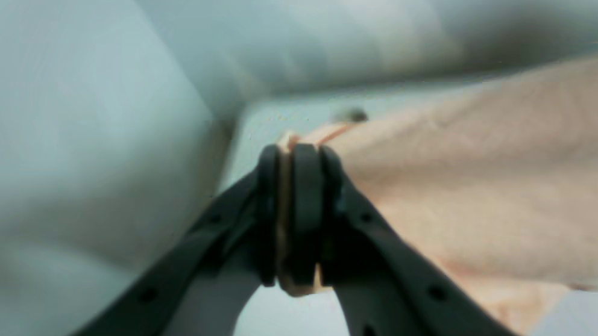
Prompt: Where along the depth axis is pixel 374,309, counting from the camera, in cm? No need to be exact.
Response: The camera is 7 cm from pixel 374,309.

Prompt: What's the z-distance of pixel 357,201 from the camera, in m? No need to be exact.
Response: I'd estimate 0.09 m.

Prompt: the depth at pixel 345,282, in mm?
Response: Pixel 345,282 sits about 92 mm away.

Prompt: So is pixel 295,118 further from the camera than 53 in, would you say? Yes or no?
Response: no

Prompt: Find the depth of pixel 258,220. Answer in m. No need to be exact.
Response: Roughly 0.09 m.

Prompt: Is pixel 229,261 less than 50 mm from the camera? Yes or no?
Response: no

